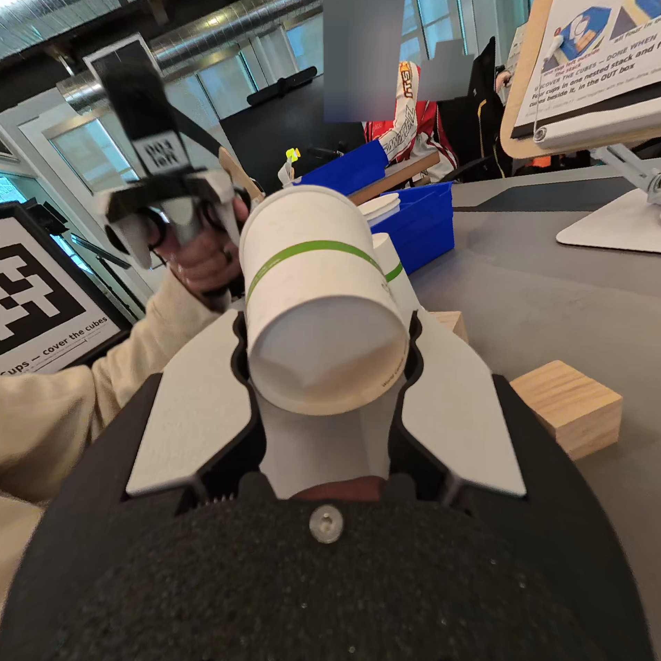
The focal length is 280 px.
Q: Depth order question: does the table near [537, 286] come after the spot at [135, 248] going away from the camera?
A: Yes
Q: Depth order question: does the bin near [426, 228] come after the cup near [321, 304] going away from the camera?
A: Yes
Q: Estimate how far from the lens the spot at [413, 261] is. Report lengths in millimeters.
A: Roughly 450 millimeters
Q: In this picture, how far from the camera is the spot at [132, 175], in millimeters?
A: Roughly 4166 millimeters
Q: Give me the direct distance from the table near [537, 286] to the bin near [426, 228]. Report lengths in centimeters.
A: Roughly 18.5 centimeters
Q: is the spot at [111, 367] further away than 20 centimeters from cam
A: Yes
